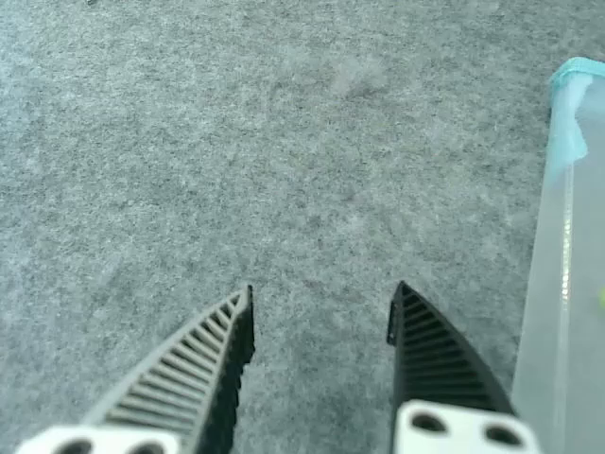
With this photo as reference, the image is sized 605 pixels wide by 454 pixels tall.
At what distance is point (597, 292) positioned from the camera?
174 mm

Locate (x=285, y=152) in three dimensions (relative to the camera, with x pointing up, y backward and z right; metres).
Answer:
(0.038, -0.212, -0.008)

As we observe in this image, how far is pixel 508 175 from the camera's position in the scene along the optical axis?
20.2cm

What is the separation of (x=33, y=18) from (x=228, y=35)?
12.6cm

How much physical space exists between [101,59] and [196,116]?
7.5 centimetres

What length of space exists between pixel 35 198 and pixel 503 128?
23.1cm

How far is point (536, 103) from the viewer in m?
0.224

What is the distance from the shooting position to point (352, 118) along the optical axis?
222 millimetres

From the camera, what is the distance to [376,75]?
9.32 inches

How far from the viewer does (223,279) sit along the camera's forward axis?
7.10 inches

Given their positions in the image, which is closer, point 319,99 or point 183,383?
point 183,383

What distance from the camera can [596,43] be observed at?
0.246 m

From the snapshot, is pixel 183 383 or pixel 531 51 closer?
pixel 183 383

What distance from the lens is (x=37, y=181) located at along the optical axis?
207 mm

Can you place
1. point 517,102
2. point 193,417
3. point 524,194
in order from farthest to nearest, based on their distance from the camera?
point 517,102
point 524,194
point 193,417

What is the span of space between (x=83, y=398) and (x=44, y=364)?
0.022 meters

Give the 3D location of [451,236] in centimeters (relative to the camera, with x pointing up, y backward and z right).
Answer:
(-0.4, -18.8, 6.6)

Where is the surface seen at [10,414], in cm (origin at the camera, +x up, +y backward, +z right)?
(-6.9, -15.7, -10.8)

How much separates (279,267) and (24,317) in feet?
0.348

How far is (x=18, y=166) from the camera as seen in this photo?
21.1 cm

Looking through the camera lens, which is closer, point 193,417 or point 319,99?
point 193,417

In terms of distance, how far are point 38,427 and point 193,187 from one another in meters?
0.113

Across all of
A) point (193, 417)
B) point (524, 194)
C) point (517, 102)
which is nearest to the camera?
point (193, 417)
